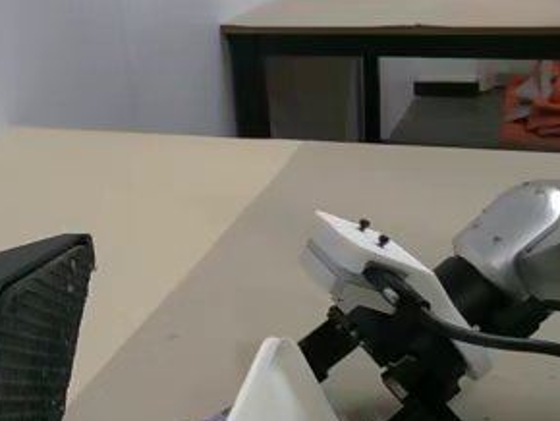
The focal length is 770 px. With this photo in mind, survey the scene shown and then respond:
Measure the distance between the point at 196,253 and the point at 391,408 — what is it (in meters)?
0.240

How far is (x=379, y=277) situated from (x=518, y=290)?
6.7cm

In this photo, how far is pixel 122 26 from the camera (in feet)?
3.308

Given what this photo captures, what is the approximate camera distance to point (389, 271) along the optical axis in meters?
0.338

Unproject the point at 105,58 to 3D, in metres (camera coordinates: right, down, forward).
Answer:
(-0.223, -0.194, 0.978)

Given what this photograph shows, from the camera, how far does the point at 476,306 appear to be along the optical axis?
1.148 feet

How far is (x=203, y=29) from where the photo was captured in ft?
4.048

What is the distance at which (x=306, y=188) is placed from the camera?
0.714 meters

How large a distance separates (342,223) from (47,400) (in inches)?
10.81

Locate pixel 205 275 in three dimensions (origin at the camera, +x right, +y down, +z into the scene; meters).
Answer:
(-0.054, 0.047, 0.556)

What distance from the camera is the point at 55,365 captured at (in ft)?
0.294

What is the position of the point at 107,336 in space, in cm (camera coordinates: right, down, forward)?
(-10.9, 8.0, 48.2)

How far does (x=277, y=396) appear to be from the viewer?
0.943 feet

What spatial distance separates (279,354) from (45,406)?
0.213m

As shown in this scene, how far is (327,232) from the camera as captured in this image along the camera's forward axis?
13.72 inches

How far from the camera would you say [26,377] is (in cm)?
8.0
